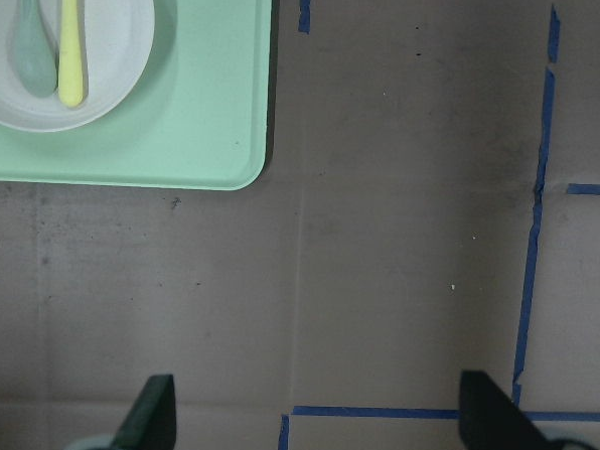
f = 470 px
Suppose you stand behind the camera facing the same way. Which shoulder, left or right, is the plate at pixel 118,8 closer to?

left

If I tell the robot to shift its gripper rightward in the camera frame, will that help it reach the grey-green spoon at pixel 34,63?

no

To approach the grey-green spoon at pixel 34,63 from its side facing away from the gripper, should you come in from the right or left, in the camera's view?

left

